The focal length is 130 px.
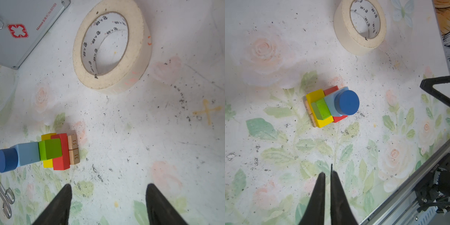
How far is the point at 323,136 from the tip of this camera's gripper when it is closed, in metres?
0.162

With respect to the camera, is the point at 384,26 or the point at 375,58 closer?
the point at 384,26

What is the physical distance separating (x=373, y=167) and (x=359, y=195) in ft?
0.215

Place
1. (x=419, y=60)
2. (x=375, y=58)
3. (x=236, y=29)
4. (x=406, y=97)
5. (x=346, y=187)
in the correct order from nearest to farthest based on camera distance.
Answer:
1. (x=236, y=29)
2. (x=346, y=187)
3. (x=375, y=58)
4. (x=406, y=97)
5. (x=419, y=60)

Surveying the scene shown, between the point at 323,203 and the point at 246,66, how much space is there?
0.735ft

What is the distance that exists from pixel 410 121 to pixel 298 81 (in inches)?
12.87

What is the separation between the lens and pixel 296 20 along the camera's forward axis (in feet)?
0.768

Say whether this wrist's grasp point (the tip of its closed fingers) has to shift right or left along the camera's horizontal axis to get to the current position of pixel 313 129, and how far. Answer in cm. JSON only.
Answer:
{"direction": "left", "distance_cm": 4.0}

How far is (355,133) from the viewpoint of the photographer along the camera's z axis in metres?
0.291

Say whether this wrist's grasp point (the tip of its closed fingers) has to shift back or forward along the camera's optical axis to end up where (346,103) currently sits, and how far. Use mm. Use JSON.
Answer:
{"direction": "forward", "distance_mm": 64}

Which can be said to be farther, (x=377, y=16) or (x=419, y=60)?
(x=419, y=60)

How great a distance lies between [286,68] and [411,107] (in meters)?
0.351

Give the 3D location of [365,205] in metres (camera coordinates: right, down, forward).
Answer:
(0.063, 0.198, 0.301)

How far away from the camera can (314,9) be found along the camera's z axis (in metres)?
0.251

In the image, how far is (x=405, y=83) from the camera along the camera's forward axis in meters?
0.373

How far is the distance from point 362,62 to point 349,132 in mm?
160

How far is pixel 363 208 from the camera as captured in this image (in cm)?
29.8

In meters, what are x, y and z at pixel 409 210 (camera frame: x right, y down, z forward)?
(0.195, 0.249, 0.368)

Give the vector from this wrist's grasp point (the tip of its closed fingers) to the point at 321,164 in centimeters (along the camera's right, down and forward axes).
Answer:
(-2.5, 4.9, 15.7)

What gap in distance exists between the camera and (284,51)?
0.223 metres

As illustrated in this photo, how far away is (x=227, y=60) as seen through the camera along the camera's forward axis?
0.605ft

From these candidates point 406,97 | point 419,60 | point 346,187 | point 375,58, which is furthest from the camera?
point 419,60

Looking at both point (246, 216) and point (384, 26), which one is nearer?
point (246, 216)

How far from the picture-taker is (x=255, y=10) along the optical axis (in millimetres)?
203

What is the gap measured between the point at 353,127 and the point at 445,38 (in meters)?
0.554

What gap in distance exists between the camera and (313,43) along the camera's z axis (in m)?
0.249

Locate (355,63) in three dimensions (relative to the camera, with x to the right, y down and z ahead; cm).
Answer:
(4.0, -10.6, 29.5)
